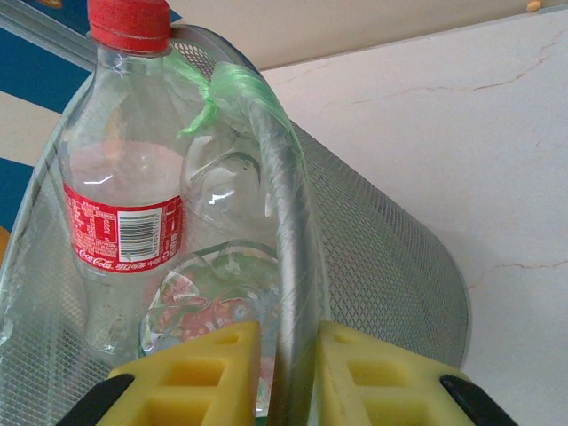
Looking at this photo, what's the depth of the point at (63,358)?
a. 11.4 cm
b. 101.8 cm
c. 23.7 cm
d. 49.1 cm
c
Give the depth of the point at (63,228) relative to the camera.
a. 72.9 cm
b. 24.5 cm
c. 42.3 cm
b
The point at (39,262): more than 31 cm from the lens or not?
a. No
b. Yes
a
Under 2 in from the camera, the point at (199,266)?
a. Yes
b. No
b
